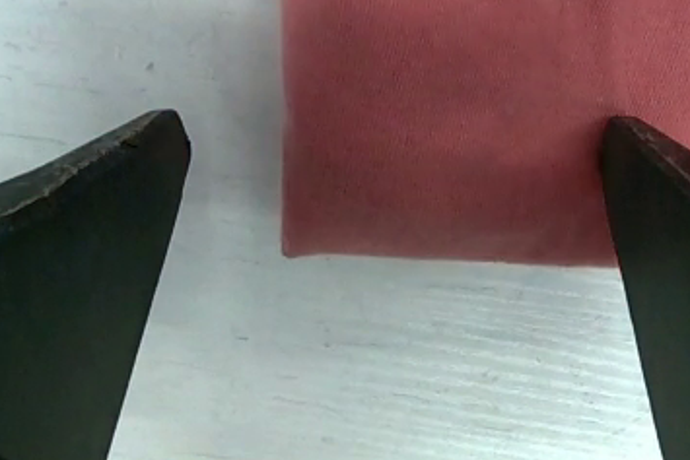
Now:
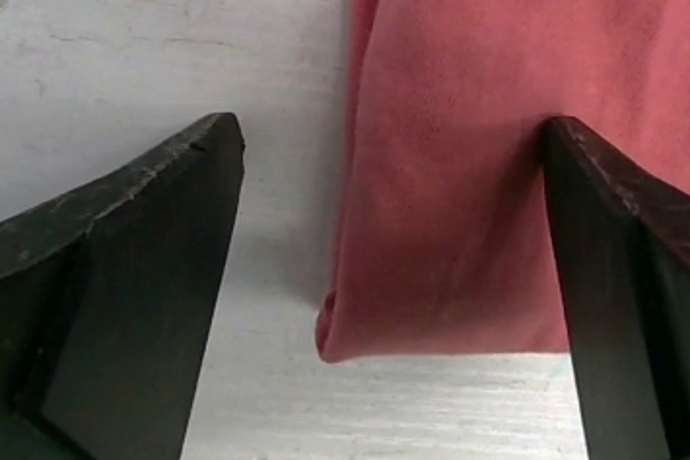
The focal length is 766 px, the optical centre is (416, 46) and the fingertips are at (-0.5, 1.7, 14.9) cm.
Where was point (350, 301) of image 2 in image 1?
[306, 212]
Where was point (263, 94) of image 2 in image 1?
out of view
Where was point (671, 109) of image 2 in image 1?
[644, 11]
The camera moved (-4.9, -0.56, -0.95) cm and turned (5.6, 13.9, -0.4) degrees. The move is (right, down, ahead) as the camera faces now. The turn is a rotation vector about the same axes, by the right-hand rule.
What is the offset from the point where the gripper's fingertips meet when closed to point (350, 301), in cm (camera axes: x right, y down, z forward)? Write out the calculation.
In image 1: (306, 212)
Lens distortion: small
With the camera's turn undone = (306, 212) rotated by (-5.6, -13.9, 0.4) degrees = (98, 306)
Shift in x = 98 - 350 = -252 px
Pixels from centre = 98 - 416 = -318 px
Depth = (focal length * move right - pixels from centre * move ahead) / shift = (766 * (-4.9) - (-318) * (-0.95)) / (-252) = (-3753.4 - 302.1) / (-252) = -4055.5 / (-252) = 16.1 cm
Right of the camera = (x - centre x) * depth / focal length = (350 - 416) * 16.1 / 766 = -1.4 cm
Down from the camera = (y - centre y) * depth / focal length = (301 - 46) * 16.1 / 766 = 5.4 cm
Offset = (right, down, depth) - fingertips = (-1.4, 5.4, 16.1) - (-0.5, 1.7, 14.9) = (-0.9, 3.7, 1.2) cm
Between the fingers? no
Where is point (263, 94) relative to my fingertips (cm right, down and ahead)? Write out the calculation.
In image 1: out of view, so can't triangulate
Depth ≈ 15.1 cm
Right of the camera = (x - centre x) * depth / focal length = (263 - 416) * 15.1 / 766 = -3.0 cm
Down from the camera = (y - centre y) * depth / focal length = (94 - 46) * 15.1 / 766 = 0.9 cm
Offset = (right, down, depth) - fingertips = (-3.0, 0.9, 15.1) - (-0.5, 1.7, 14.9) = (-2.5, -0.8, 0.2) cm
Between the fingers? maybe
